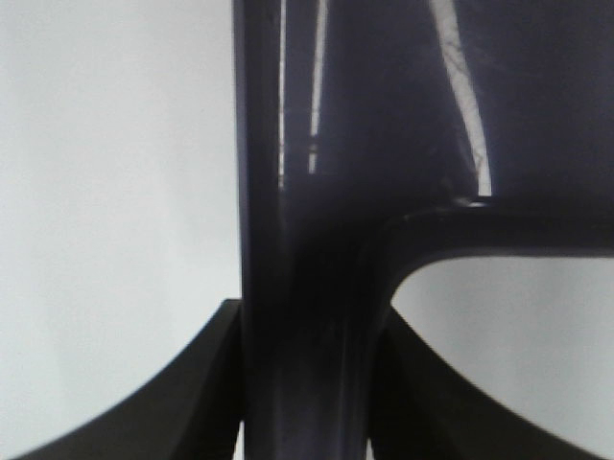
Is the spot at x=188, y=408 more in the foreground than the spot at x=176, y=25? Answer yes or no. yes
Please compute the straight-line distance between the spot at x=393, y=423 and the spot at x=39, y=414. approx. 267 millimeters
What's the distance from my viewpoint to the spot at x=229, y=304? approx. 112 millimeters
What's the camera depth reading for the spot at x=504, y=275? approx. 207 millimeters
